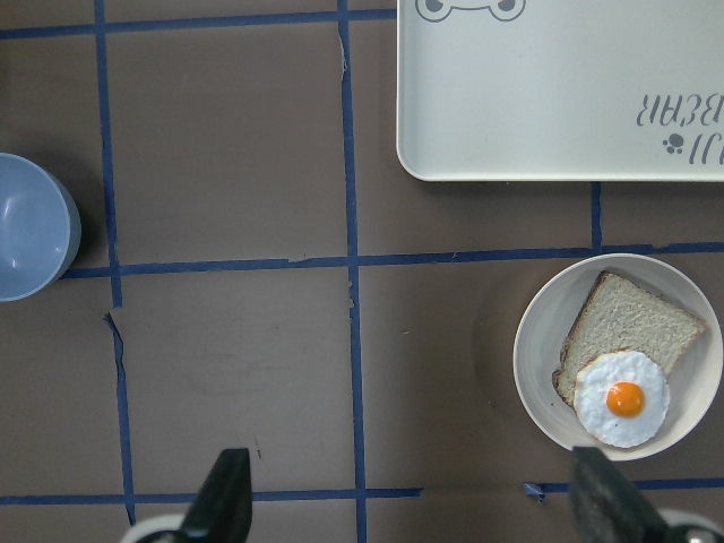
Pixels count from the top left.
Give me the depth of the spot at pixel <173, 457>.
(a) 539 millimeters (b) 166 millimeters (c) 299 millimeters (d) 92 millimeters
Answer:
(a) 539 millimeters
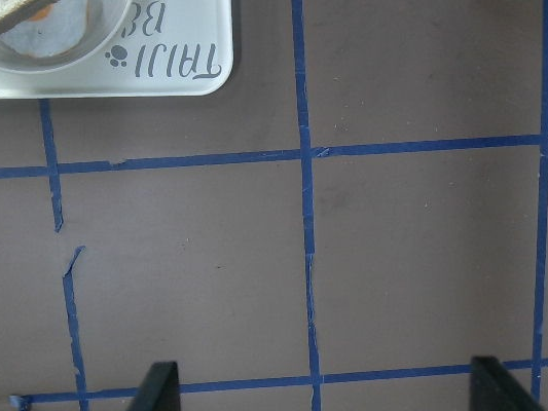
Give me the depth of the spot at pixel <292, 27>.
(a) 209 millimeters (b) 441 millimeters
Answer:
(b) 441 millimeters
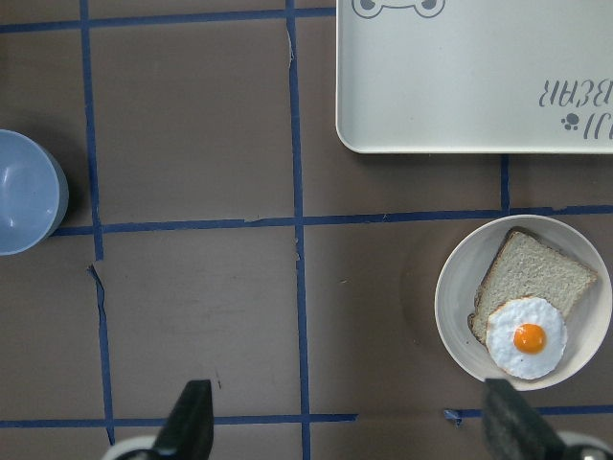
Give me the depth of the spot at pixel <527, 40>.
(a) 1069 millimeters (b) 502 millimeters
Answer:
(b) 502 millimeters
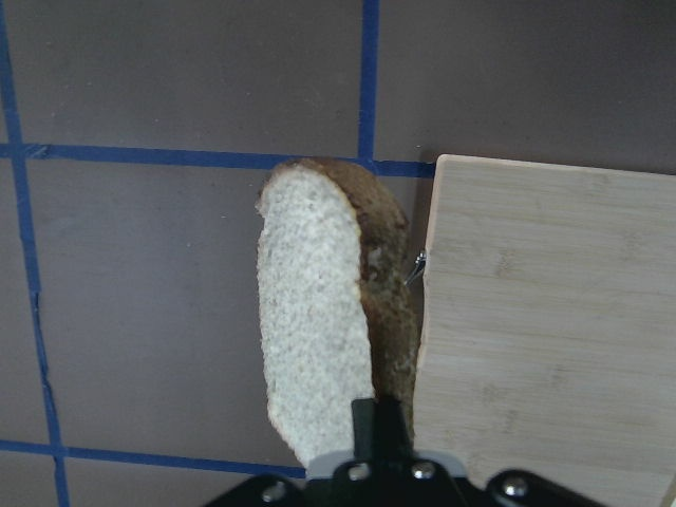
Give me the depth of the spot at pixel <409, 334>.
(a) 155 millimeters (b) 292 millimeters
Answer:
(a) 155 millimeters
